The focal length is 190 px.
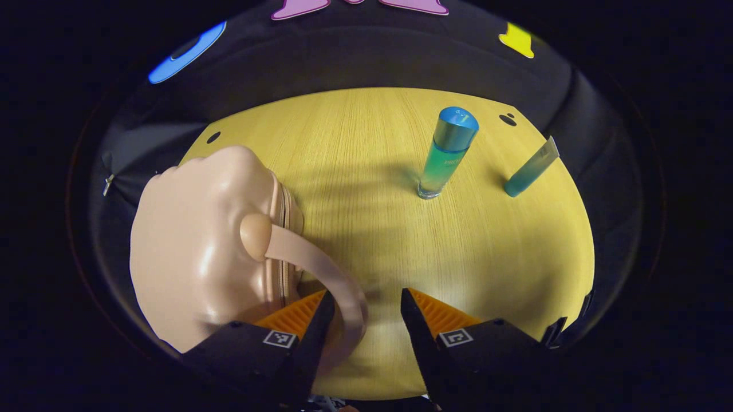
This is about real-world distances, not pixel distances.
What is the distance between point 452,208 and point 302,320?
22.5 centimetres

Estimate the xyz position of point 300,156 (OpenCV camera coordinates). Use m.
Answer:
(-0.110, -0.101, 0.281)

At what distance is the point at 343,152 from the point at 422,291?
25.2 centimetres

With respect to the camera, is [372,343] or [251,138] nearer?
[372,343]

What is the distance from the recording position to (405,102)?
0.338m

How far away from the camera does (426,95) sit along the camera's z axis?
0.355m

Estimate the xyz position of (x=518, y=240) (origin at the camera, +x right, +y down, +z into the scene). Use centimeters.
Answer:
(22.6, 5.2, 19.9)

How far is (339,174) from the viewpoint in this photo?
0.260 metres

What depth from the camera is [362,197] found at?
24.3cm

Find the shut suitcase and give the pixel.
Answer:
[200, 246]

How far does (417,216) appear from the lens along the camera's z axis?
228 mm

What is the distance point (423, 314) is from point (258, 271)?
0.126m

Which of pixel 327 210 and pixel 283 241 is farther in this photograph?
pixel 327 210

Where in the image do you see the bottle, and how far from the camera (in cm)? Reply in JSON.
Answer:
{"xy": [447, 151], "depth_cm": 15.0}

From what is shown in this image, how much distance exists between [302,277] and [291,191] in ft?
0.457

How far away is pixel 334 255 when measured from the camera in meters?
0.213

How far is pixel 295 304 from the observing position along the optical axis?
10.8cm

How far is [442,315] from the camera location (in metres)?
0.092

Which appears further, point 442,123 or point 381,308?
point 381,308
